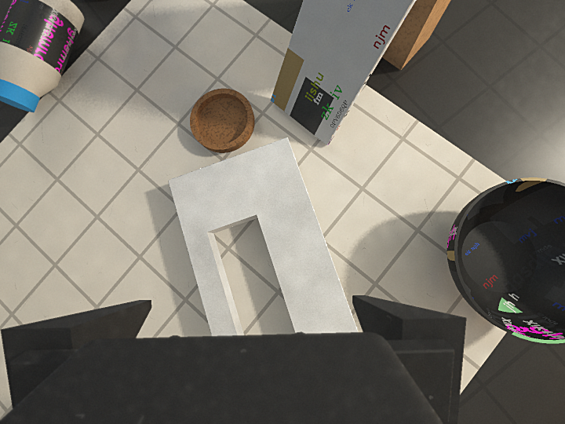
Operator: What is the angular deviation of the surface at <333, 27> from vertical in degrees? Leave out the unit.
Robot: 35
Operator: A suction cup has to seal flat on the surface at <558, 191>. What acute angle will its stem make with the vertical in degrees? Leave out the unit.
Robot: 82
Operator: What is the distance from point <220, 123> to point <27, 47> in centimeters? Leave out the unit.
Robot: 16.1
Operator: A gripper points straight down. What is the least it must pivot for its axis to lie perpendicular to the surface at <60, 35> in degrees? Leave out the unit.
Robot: 82
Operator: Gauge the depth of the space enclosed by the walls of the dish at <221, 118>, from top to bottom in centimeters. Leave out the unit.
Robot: 0.7
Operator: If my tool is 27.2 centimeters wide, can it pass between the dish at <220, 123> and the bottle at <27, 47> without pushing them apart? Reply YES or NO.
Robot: NO
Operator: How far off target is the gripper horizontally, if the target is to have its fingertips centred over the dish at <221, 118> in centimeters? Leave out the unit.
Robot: 14.1
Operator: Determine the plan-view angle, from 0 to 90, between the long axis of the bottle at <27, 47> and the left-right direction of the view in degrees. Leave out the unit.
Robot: 73
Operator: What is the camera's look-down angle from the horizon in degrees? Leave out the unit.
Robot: 81
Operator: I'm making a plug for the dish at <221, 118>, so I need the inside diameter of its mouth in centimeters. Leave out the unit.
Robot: 4.5
